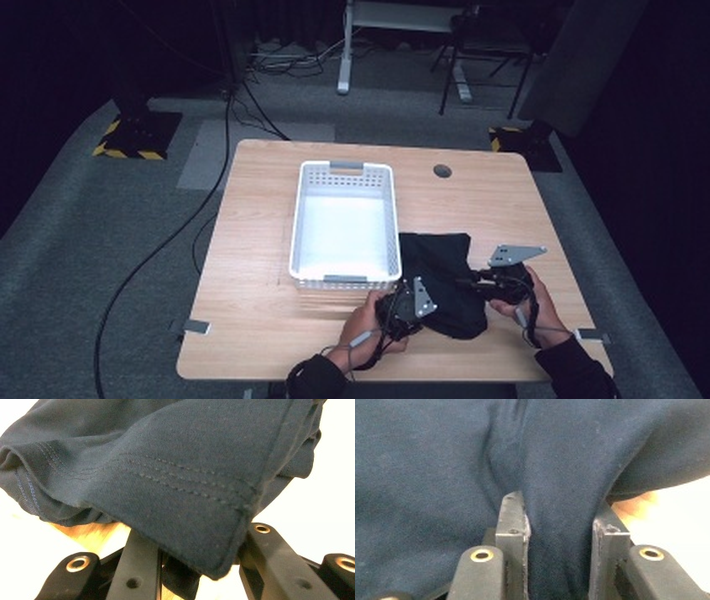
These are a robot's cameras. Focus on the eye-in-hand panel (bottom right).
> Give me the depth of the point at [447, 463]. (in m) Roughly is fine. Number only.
0.11
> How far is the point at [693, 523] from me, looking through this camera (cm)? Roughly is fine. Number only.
16
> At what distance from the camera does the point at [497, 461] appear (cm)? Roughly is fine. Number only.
13
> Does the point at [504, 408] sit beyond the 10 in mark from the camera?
nope
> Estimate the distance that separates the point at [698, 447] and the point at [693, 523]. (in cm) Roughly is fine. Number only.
9
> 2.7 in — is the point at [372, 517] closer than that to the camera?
nope
